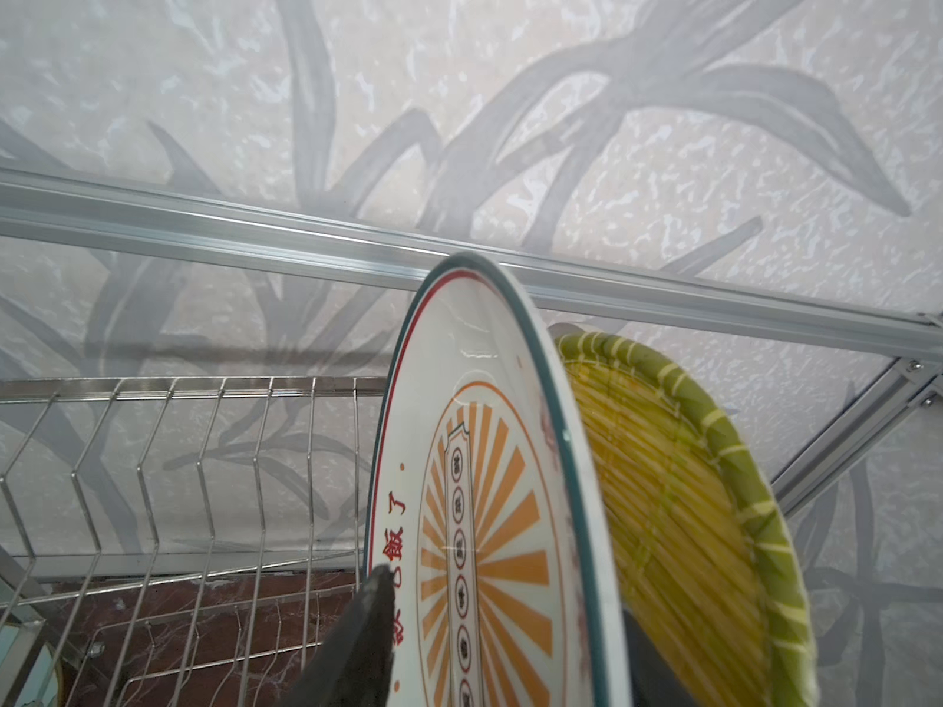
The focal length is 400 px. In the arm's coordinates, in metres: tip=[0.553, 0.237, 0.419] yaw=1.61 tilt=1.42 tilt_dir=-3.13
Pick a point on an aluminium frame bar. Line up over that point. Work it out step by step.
Aluminium frame bar: at (65, 207)
Spot straight below the gripper: (475, 584)
Gap right in the picture ~ -0.230 m
Gap up in the picture ~ 0.180 m
Picture right, in the arm's axes = (cos(yaw), sin(yaw)) = (cos(1.61), sin(1.61)) = (-0.039, 0.999)
Picture up, in the arm's axes = (-sin(yaw), cos(yaw)) = (-0.999, -0.039)
Move = gap right * picture right + gap up * picture up = -0.230 * (-0.039, 0.999) + 0.180 * (-0.999, -0.039) = (-0.171, -0.237) m
Target = tip + move = (0.553, 0.237) + (-0.171, -0.237) = (0.382, 0.000) m
Length of the move = sqrt((-0.171)**2 + (-0.237)**2) = 0.292 m
Already lined up (within 0.02 m)? 0.292 >= 0.02, so no
